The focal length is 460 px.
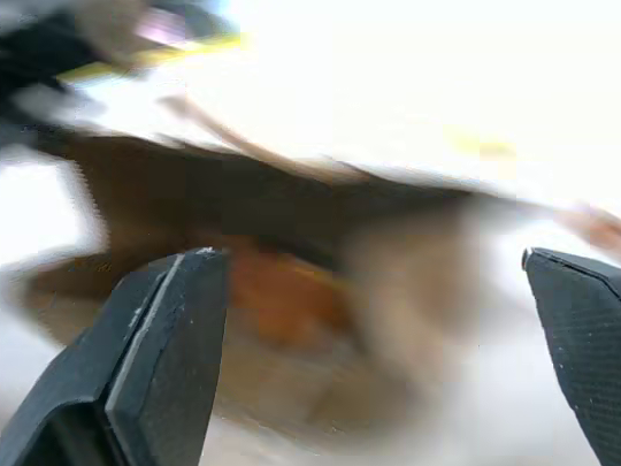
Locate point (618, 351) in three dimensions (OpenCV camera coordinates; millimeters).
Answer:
(47, 18, 68)

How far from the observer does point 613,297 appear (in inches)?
2.76

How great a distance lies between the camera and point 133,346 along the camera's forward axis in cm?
6.2

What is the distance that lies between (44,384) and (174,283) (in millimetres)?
22

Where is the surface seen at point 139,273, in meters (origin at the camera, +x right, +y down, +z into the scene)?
(-0.030, 0.007, 0.081)

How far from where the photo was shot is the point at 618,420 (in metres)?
0.069

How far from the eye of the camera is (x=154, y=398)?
0.197 ft

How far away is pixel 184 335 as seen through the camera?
70mm

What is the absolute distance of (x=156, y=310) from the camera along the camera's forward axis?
68mm

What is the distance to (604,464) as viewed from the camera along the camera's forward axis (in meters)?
0.073

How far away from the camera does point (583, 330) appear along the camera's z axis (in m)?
0.078

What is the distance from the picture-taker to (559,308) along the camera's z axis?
8.7cm

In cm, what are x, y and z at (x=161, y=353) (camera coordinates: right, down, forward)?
(-2.0, 1.6, 6.2)
